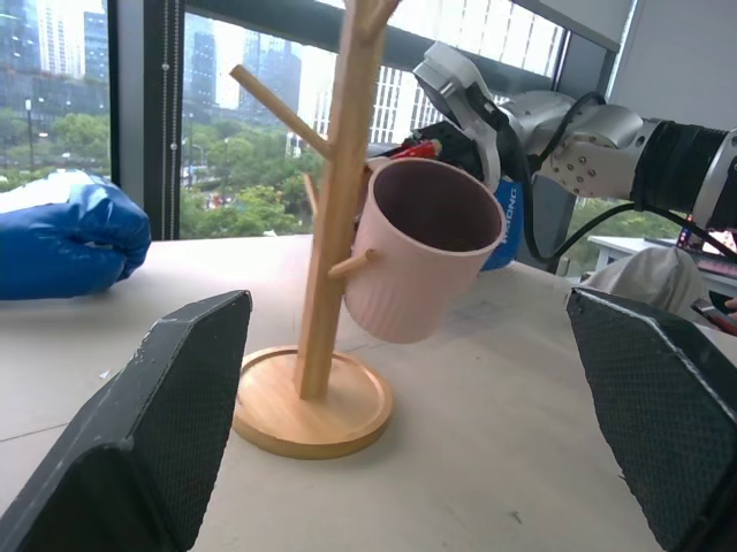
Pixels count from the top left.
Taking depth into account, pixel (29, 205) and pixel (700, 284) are 124.2cm apart.
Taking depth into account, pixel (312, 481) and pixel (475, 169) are 24.2cm apart.
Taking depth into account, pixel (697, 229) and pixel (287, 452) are 33.5cm apart.
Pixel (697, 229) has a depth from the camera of 34.2cm.
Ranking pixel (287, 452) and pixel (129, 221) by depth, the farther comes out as pixel (129, 221).
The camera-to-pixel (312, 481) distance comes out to 25.1cm.
